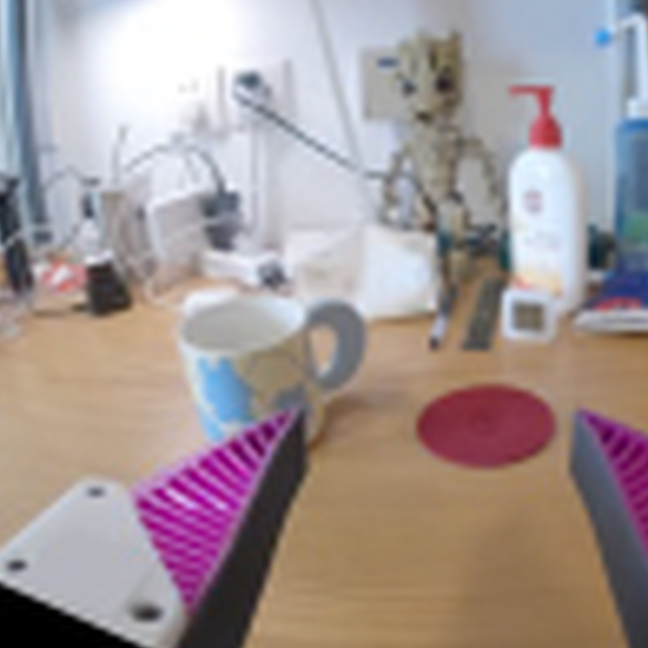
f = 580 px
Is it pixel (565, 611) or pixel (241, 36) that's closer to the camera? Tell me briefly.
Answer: Pixel (565, 611), by the look of it.
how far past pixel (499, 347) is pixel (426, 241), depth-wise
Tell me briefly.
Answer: 88mm farther.
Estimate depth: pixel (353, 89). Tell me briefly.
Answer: The camera is 670mm from pixel (353, 89).
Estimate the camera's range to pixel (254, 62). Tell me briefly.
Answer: 680mm.
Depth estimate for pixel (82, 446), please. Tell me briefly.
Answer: Pixel (82, 446) sits about 391mm away.
